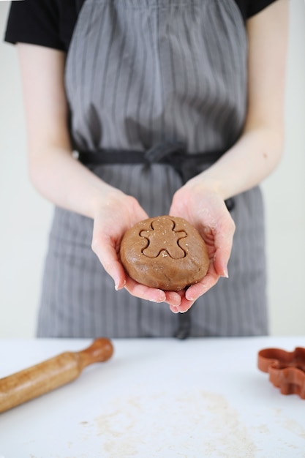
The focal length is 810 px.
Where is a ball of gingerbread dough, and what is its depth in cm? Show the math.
Location: (164, 253)
Edges: (121, 243), (208, 263)
Size in pixels = √((208 - 121)² + (263 - 243)²) = 89 px
True size ≈ 11.5 cm
Depth = focal length × true size / size in pixels = 810 × 11.5 / 89 = 104.7 cm
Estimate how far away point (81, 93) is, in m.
1.266
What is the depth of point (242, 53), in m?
1.279
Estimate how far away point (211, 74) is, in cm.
126.1
